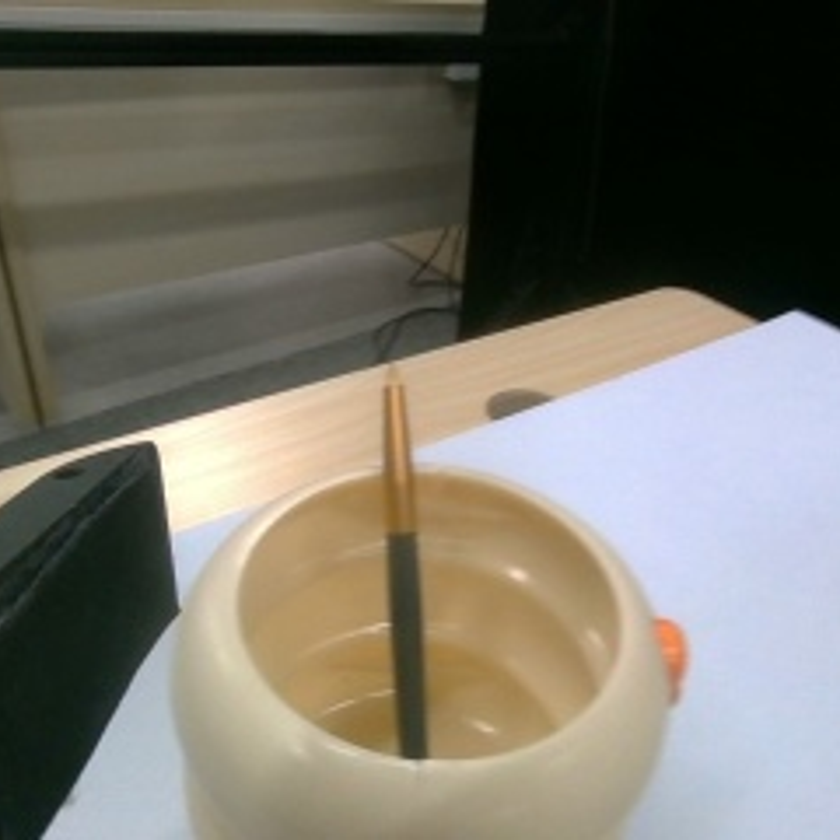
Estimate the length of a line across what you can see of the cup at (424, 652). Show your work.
Actual size ≈ 9.2 cm
Endpoints: (176, 652), (659, 652)
Apparent size = 659 − 176 = 483 px
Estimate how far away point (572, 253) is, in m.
1.506
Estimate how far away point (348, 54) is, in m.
1.010
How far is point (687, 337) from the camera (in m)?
0.544
